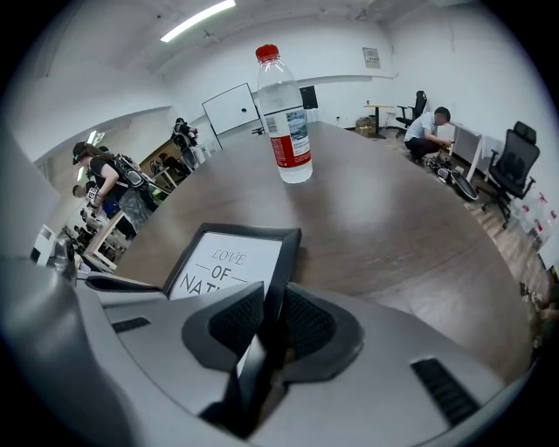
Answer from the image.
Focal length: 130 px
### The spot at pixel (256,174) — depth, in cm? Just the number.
32.5

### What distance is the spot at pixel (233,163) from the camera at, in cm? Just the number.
46.1

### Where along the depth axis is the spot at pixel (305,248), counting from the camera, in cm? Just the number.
14.4

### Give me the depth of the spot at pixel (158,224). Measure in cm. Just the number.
29.9

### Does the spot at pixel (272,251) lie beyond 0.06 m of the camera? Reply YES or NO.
YES

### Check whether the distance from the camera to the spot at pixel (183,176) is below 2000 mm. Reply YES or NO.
NO

